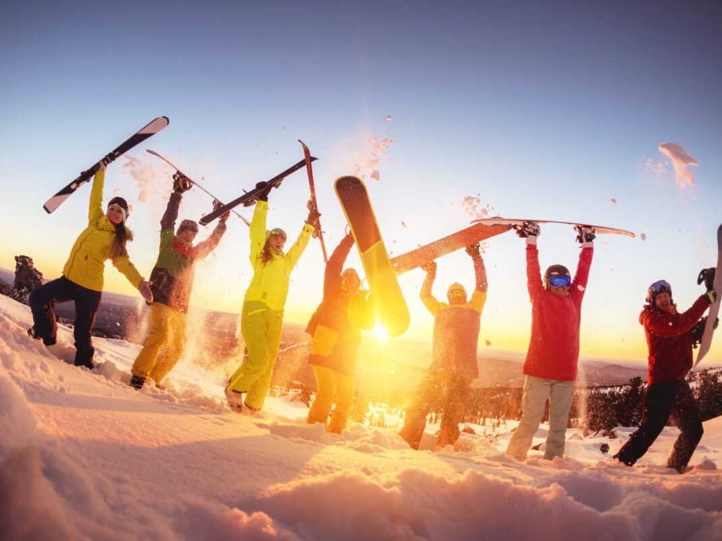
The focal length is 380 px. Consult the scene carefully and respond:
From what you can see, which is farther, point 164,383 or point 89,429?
point 164,383

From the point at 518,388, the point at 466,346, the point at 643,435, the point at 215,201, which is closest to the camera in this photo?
the point at 643,435

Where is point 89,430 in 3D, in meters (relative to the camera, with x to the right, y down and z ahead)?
(-1.27, 0.75, 1.72)

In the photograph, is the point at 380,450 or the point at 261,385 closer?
the point at 380,450

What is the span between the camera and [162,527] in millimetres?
1134

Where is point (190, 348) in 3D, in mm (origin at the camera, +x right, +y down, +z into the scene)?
(-4555, 2066, 9959)

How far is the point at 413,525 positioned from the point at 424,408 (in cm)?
411

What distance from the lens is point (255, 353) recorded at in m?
4.63

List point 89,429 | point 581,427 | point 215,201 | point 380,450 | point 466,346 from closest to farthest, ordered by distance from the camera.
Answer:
point 89,429 → point 380,450 → point 466,346 → point 215,201 → point 581,427

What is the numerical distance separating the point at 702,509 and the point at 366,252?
4097 millimetres

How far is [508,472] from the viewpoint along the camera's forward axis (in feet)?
9.38

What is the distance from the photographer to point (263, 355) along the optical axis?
15.2 ft

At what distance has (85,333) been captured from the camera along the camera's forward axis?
15.2 ft

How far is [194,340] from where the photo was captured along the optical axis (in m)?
9.30

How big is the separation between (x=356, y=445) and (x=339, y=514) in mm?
1936

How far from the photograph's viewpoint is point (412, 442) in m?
5.33

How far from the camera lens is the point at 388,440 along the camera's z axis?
4.16 meters

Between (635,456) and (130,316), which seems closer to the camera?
(635,456)

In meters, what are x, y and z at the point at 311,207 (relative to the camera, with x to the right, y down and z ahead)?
(-0.85, -1.06, 6.45)

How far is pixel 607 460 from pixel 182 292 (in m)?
6.14

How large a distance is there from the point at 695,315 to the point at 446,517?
15.1 ft

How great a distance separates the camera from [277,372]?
10470 millimetres

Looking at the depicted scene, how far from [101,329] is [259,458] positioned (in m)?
14.9
